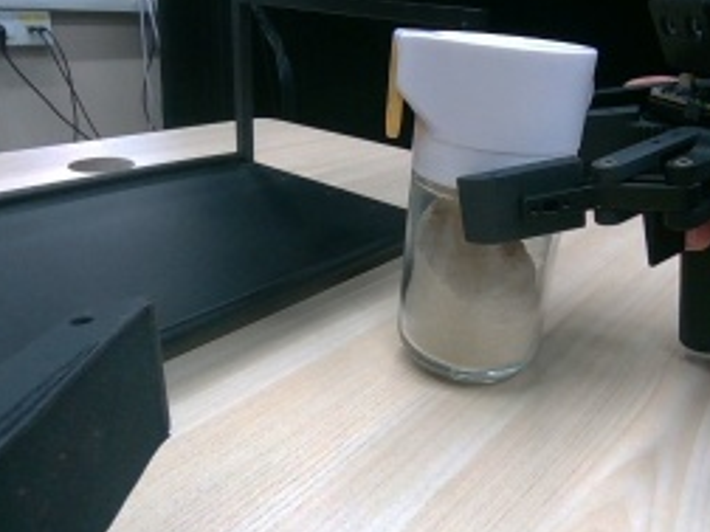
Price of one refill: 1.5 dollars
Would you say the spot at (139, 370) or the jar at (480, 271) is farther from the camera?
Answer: the jar at (480, 271)
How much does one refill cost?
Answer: One refill costs 1.5 dollars.
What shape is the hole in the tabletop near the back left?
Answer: Round
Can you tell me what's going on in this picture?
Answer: A black robotic gripper is at a container on a light wood-grain table, with a black rack beside it and some cables by the wall in the background.
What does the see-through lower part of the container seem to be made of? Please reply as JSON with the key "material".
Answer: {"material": "glass"}
